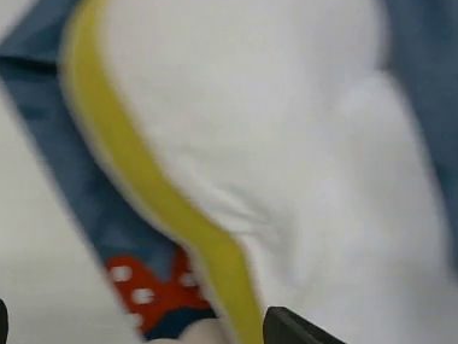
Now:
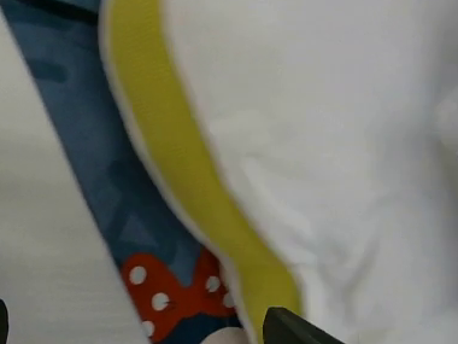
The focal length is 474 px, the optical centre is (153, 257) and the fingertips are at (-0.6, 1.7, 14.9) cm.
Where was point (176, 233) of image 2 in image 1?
[152, 237]
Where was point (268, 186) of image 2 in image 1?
[200, 172]
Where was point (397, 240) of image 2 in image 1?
[321, 202]
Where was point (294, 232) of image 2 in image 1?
[228, 205]
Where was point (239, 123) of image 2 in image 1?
[172, 126]
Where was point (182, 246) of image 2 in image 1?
[159, 248]
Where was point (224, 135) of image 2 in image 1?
[161, 137]
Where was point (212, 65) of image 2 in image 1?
[150, 83]
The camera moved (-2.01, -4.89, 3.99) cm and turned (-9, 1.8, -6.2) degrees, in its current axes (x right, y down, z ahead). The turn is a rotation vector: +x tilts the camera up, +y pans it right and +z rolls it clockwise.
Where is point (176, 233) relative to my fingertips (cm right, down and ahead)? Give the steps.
Same point in image 1: (152, 237)
Lens distortion: small
Without the rotation = (152, 237) rotated by (9, -1.8, 6.2) degrees = (143, 161)
Disparity in y = 161 - 233 = -72 px
Pixels from centre = 161 - 257 = -96 px
Depth = (focal length * move down - pixels from centre * move ahead) / disparity = (474 * (-4.89) - (-96) * 3.99) / (-72) = (-2317.86 - (-383.04)) / (-72) = -1934.82 / (-72) = 26.9 cm
Right of the camera = (x - centre x) * depth / focal length = (176 - 153) * 26.9 / 474 = 1.3 cm
Down from the camera = (y - centre y) * depth / focal length = (233 - 257) * 26.9 / 474 = -1.4 cm
Offset = (right, down, depth) - fingertips = (1.3, -1.4, 26.9) - (-0.6, 1.7, 14.9) = (1.9, -3.1, 12.0) cm
Is that point where the fingertips would close? no
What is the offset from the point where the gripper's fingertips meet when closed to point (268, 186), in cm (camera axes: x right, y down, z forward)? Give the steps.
Same point in image 1: (200, 172)
Lens distortion: small
Without the rotation = (200, 172) rotated by (9, -1.8, 6.2) degrees = (200, 98)
Disparity in y = 98 - 186 = -88 px
Pixels from centre = 98 - 257 = -159 px
Depth = (focal length * move down - pixels from centre * move ahead) / disparity = (474 * (-4.89) - (-159) * 3.99) / (-88) = (-2317.86 - (-634.41)) / (-88) = -1683.45 / (-88) = 19.1 cm
Right of the camera = (x - centre x) * depth / focal length = (268 - 153) * 19.1 / 474 = 4.6 cm
Down from the camera = (y - centre y) * depth / focal length = (186 - 257) * 19.1 / 474 = -2.9 cm
Offset = (right, down, depth) - fingertips = (4.6, -2.9, 19.1) - (-0.6, 1.7, 14.9) = (5.2, -4.6, 4.2) cm
Is that point where the fingertips would close? no
